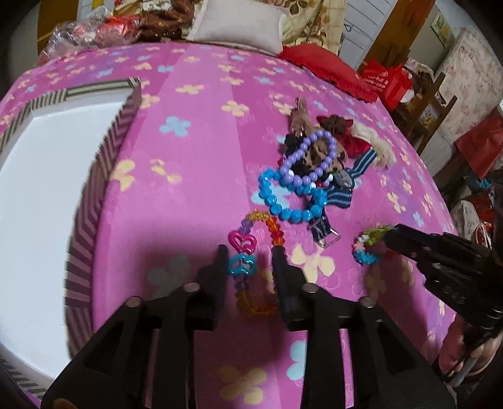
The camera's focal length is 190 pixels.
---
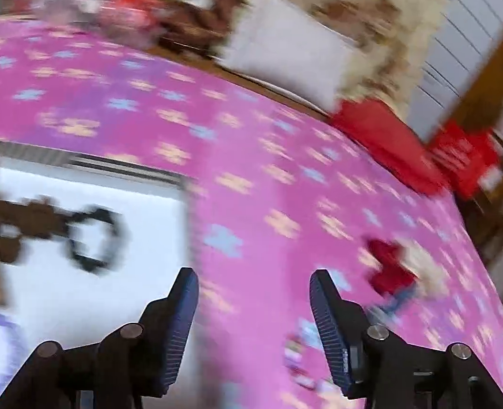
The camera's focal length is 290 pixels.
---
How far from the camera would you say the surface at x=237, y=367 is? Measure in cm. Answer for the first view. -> I'd say 9.9 cm.
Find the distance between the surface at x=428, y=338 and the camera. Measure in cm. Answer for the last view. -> About 34.2 cm.
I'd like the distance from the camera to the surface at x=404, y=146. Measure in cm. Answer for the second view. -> About 75.5 cm.
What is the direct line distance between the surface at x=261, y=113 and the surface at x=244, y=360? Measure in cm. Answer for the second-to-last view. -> I get 29.1 cm.
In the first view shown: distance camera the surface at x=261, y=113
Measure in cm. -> 26.1 cm or so.
